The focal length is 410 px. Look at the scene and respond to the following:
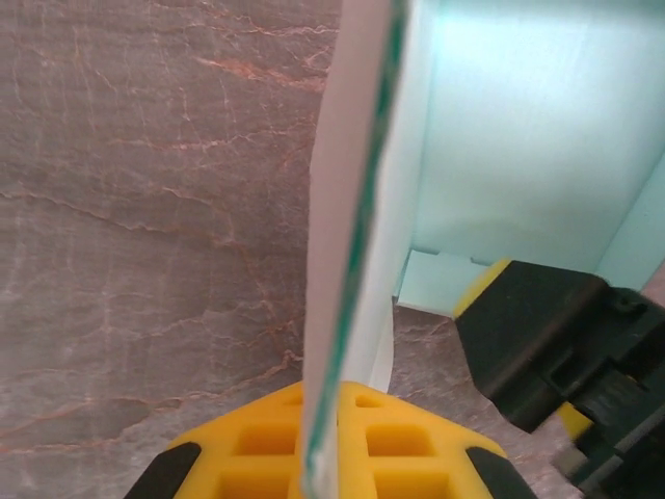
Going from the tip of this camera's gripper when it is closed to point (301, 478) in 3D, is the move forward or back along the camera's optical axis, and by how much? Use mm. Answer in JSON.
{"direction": "back", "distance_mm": 38}

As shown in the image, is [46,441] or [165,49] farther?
[165,49]

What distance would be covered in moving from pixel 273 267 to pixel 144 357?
74mm

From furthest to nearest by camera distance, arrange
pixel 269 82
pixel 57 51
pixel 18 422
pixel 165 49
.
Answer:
pixel 269 82 → pixel 165 49 → pixel 57 51 → pixel 18 422

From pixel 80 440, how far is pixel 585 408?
0.627 ft

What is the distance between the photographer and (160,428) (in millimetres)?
179

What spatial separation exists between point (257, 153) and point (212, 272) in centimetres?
7.1

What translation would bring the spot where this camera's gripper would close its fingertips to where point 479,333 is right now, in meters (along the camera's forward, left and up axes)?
(0.070, -0.060, 0.001)

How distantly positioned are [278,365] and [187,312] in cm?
5.2

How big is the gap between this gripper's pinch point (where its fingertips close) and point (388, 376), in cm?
14.1

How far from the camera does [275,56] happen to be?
245 millimetres

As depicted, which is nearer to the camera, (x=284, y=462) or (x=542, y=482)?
(x=284, y=462)

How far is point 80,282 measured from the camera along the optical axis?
0.178m

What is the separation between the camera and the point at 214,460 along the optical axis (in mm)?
60

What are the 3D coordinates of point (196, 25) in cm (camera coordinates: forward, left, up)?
(22.8, 7.4, 12.7)

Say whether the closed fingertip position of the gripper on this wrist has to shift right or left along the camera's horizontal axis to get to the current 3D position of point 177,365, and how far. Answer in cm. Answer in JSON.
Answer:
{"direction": "left", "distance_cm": 7.0}

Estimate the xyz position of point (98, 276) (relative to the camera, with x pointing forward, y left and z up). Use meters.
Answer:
(0.182, 0.103, -0.011)

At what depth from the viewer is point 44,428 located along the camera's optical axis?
0.162 m

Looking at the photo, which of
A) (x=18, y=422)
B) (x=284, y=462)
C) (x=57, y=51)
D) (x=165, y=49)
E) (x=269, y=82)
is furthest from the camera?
(x=269, y=82)

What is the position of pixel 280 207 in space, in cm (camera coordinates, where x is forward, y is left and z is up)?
(22.5, 2.6, 2.4)

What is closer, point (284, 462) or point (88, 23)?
point (284, 462)

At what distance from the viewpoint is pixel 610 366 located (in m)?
0.133

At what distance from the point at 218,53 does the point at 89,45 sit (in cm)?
6.4

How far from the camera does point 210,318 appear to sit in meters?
0.197

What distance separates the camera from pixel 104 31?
0.677 ft

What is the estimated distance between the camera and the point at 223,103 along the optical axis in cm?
22.5
